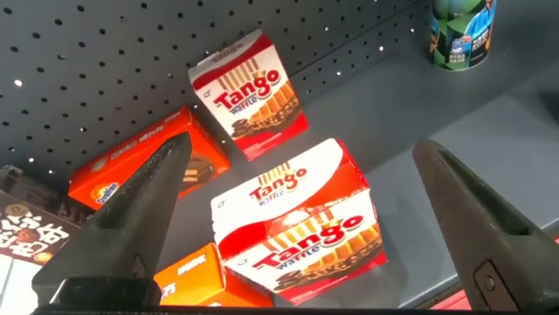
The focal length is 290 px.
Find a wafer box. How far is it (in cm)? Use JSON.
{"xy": [300, 241], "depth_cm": 18.4}
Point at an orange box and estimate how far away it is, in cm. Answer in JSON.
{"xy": [103, 174], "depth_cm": 34.0}
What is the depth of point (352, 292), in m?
0.261
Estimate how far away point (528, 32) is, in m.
0.376
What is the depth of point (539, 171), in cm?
26.8
